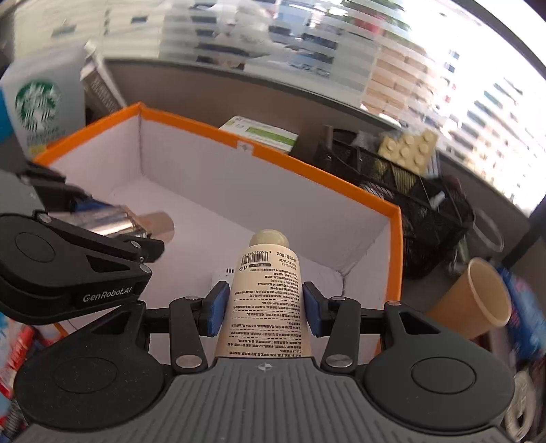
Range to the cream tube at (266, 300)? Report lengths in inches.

4.4 inches.

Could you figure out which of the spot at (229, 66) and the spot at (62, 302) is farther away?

The spot at (229, 66).

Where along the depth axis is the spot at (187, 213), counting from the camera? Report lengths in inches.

10.9 inches.

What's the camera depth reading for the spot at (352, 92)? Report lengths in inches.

11.1 inches.

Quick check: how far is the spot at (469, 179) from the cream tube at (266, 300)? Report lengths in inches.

13.8 inches.

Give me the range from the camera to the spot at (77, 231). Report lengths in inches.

3.8 inches.

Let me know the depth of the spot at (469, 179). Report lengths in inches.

11.2 inches.

